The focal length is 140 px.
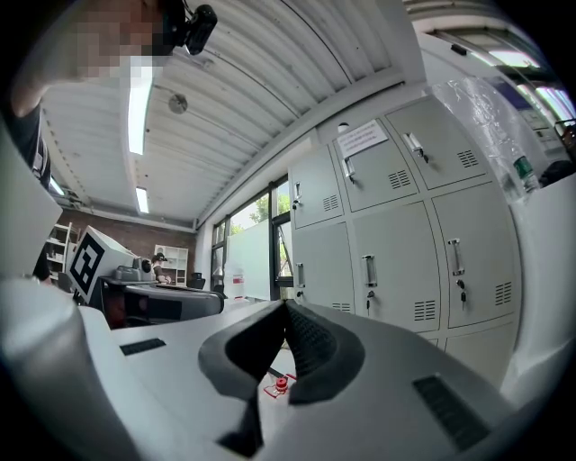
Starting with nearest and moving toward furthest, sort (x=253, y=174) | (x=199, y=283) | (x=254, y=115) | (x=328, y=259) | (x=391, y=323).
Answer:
(x=391, y=323) → (x=328, y=259) → (x=254, y=115) → (x=253, y=174) → (x=199, y=283)

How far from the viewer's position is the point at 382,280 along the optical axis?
0.386m

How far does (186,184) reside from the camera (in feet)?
7.676

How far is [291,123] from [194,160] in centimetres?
161.8

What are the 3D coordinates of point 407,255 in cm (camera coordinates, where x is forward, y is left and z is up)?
(34.7, -37.9, -7.3)

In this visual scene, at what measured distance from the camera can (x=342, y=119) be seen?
1.117m

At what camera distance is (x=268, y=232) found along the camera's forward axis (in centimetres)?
197.0

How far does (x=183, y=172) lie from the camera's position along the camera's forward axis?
6.569 feet

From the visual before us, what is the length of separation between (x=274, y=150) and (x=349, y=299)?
184.1cm

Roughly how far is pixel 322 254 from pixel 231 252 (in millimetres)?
2633

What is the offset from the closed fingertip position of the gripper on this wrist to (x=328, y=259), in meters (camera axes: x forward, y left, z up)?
(0.425, -0.174, -0.058)

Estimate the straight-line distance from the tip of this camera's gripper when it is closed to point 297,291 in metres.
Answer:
0.517

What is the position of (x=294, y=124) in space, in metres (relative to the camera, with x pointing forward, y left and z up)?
(1.408, -0.085, 1.315)

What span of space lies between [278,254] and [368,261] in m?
1.491

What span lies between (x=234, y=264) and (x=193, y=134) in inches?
72.02

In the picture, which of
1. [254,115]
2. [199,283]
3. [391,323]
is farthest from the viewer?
[199,283]

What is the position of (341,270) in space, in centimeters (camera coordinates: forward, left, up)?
(49.2, -20.6, -14.7)

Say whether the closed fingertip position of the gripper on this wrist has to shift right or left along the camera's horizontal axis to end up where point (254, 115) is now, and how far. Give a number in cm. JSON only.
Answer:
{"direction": "left", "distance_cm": 39.5}

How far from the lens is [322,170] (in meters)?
0.638

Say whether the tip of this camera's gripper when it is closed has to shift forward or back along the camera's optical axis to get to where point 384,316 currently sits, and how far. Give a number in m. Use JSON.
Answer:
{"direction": "forward", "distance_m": 0.243}

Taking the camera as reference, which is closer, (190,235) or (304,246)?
(304,246)

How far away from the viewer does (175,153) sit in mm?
1570

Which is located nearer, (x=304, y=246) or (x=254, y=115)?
(x=304, y=246)

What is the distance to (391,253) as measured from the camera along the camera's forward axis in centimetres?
38.2

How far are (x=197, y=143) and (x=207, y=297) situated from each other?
2.292 meters

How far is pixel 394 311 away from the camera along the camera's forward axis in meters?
0.333

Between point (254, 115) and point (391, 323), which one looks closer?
point (391, 323)
